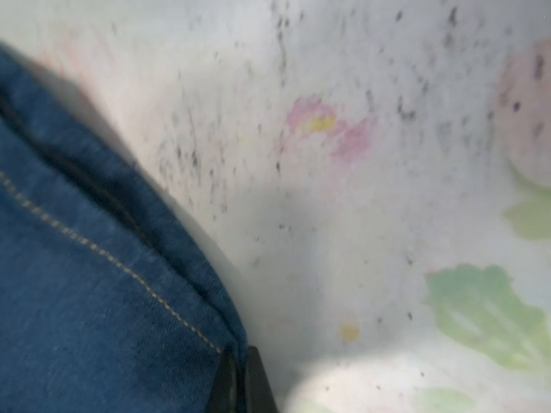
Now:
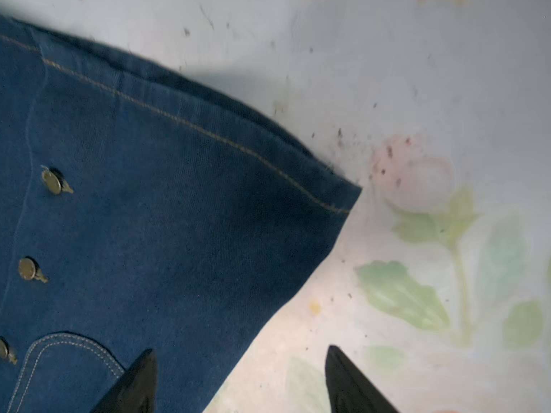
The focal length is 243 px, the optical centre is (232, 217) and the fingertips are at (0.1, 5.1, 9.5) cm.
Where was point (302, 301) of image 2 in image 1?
[331, 321]
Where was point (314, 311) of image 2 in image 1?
[348, 337]
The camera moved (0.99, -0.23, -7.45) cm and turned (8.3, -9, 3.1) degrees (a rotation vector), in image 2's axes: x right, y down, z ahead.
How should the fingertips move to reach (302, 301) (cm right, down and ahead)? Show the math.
Same point in image 1: (331, 321)
Lens distortion: small
With the camera's turn undone = (331, 321) rotated by (-8.3, 9, -3.1) degrees = (397, 370)
Shift in x = 397 - 302 = 95 px
Pixels from centre = 397 - 232 = 165 px
Depth = (focal length * move right - pixels from centre * move ahead) / shift = (243 * 0.99 - 165 * (-7.45)) / 95 = (240.57 - (-1229.25)) / 95 = 1469.82 / 95 = 15.5 cm
Right of the camera: about 4.4 cm
Down from the camera: about 5.0 cm
Offset = (right, down, depth) - fingertips = (4.4, 5.0, 15.5) - (0.1, 5.1, 9.5) = (4.3, -0.1, 6.0) cm
Between the fingers? no
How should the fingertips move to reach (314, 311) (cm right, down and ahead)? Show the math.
Same point in image 1: (348, 337)
Lens distortion: small
With the camera's turn undone = (348, 337) rotated by (-8.3, 9, -3.1) degrees = (422, 391)
Shift in x = 422 - 314 = 108 px
Pixels from centre = 422 - 232 = 190 px
Depth = (focal length * move right - pixels from centre * move ahead) / shift = (243 * 0.99 - 190 * (-7.45)) / 108 = (240.57 - (-1415.5)) / 108 = 1656.07 / 108 = 15.3 cm
Right of the camera: about 5.2 cm
Down from the camera: about 5.6 cm
Offset = (right, down, depth) - fingertips = (5.2, 5.6, 15.3) - (0.1, 5.1, 9.5) = (5.1, 0.5, 5.8) cm
Between the fingers? no
